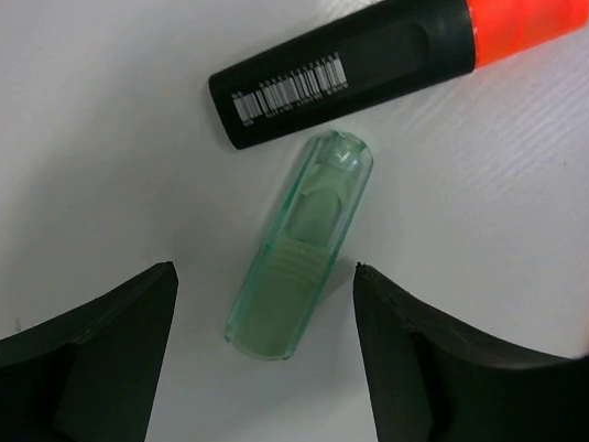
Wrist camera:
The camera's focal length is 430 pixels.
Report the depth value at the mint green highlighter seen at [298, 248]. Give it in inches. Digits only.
5.6

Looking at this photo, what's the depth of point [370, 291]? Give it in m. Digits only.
0.123

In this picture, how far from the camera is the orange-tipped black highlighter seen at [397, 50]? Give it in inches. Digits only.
4.6

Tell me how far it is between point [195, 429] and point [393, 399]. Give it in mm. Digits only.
115

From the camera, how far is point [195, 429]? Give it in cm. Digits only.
18.2

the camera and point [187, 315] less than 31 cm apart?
yes

